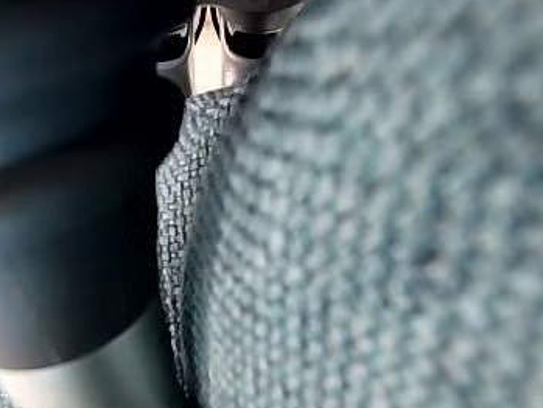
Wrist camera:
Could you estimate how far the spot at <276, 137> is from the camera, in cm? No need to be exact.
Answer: 6 cm
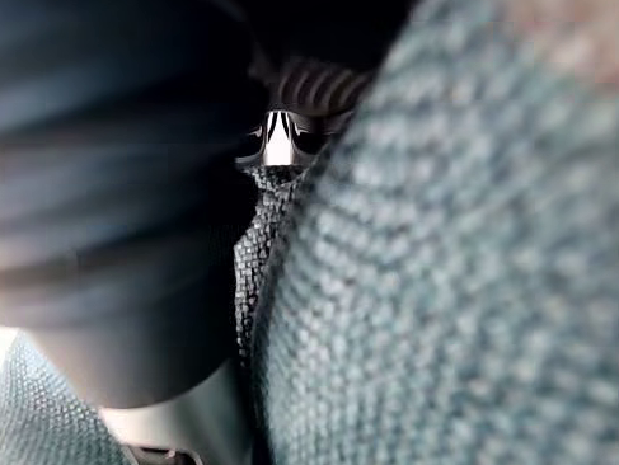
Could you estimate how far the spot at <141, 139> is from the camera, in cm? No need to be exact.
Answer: 5 cm
